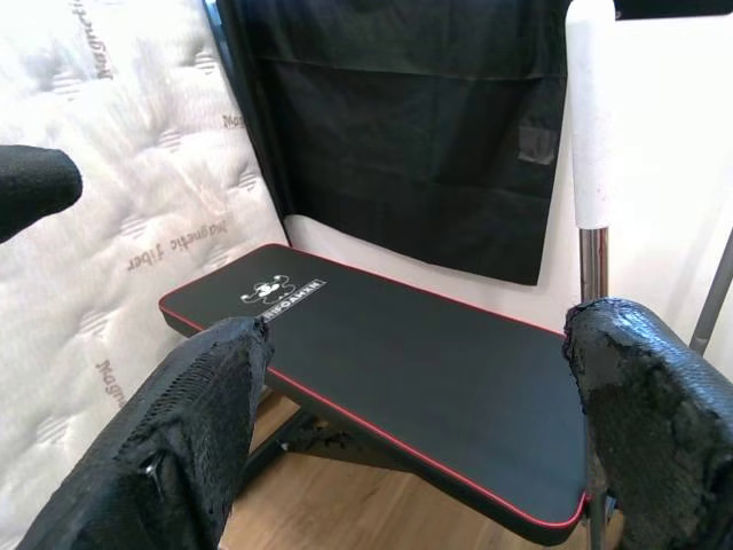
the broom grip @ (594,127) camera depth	25.9 centimeters
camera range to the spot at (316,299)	71.8 centimeters
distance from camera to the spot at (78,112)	76.3 centimeters
